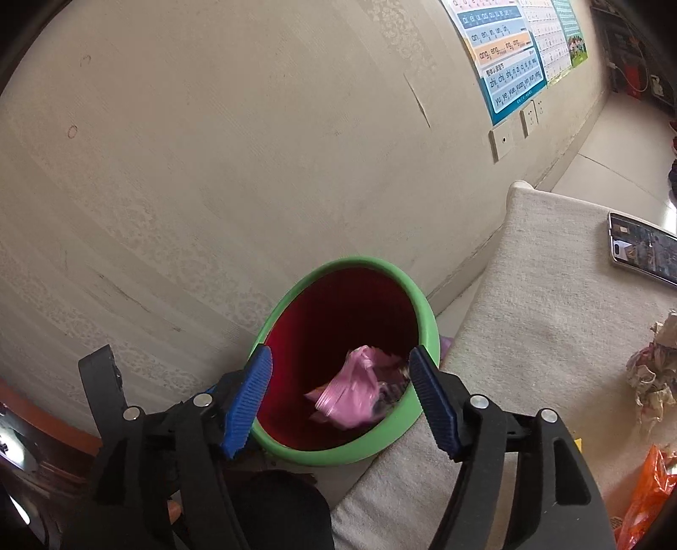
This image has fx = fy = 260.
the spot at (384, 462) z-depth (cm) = 19.8
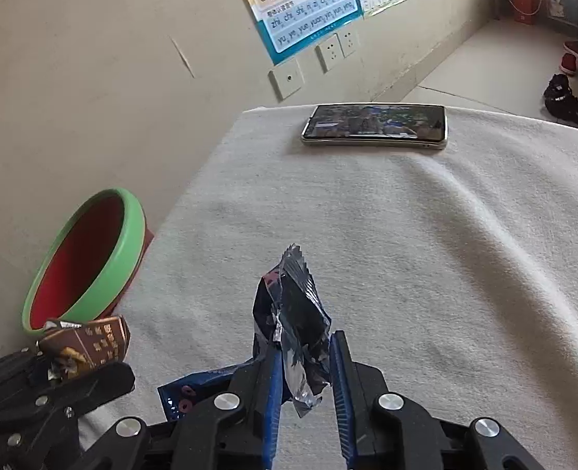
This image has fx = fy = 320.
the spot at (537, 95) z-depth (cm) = 93.5
